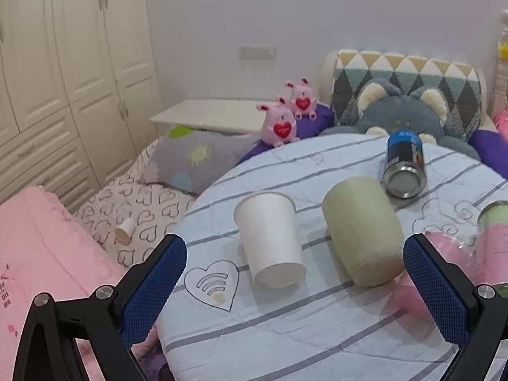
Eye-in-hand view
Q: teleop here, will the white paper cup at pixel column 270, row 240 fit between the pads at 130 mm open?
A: yes
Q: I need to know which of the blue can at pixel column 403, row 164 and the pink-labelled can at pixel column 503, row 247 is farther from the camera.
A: the blue can
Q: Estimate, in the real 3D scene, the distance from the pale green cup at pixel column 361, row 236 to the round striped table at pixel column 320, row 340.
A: 109 mm
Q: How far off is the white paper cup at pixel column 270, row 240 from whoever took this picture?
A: 247 mm
